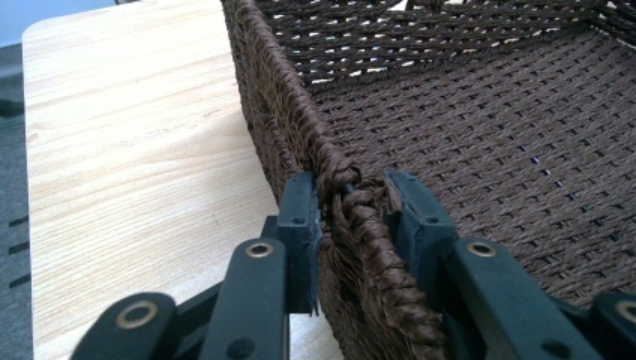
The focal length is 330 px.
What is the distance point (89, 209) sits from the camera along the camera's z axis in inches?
8.46

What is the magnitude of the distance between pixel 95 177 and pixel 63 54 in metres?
0.164

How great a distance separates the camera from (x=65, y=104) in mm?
270

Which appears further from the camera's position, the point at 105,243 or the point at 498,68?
the point at 498,68

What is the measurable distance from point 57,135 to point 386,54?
0.880ft

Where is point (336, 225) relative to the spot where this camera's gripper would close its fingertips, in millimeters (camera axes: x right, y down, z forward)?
(-4, 5, -23)

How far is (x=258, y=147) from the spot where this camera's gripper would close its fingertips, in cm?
12.8

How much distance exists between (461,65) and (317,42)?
0.454ft

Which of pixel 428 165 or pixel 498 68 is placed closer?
pixel 428 165

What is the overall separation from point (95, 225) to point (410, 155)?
21.5cm

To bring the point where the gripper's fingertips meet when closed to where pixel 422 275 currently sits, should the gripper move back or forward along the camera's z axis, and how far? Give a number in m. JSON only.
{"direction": "back", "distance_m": 0.034}

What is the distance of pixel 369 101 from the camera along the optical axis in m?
0.262

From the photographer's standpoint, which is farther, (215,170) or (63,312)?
(215,170)

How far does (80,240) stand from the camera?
20.2 centimetres

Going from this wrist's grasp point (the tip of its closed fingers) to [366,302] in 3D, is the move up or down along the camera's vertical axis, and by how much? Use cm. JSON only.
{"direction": "down", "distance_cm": 2.5}

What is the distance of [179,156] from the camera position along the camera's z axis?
24.1 centimetres

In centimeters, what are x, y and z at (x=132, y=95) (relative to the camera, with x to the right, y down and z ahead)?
(-16.0, -7.3, 27.8)

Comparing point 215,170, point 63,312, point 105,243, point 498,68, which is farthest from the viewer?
point 498,68

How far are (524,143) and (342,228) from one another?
0.214 meters

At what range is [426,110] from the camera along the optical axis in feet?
0.845

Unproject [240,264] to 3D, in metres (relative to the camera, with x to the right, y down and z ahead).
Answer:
(-0.016, 0.017, 0.066)

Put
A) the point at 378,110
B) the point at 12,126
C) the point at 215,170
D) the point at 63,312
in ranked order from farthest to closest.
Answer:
the point at 12,126, the point at 378,110, the point at 215,170, the point at 63,312

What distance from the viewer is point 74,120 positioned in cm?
25.9

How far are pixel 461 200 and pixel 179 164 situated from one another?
0.647 ft

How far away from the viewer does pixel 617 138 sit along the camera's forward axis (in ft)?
0.803

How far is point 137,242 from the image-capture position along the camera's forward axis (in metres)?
0.203

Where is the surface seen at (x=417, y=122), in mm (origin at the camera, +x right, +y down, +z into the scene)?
(76, -44, 249)
